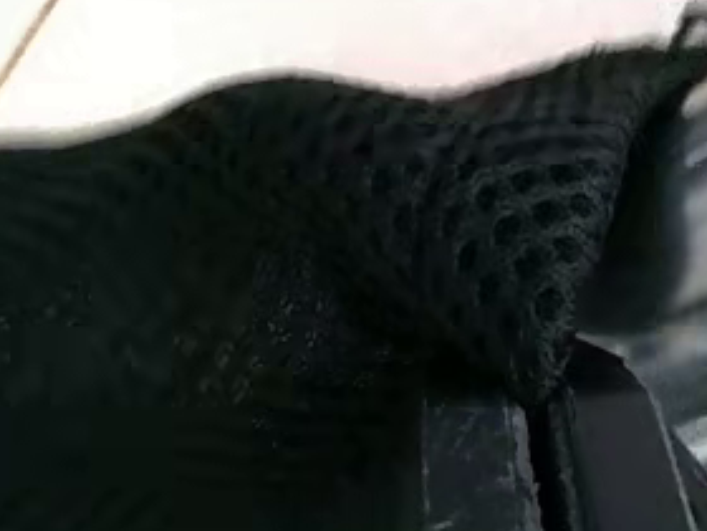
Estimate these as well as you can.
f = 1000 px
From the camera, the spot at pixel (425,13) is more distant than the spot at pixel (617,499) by 0.18 m.
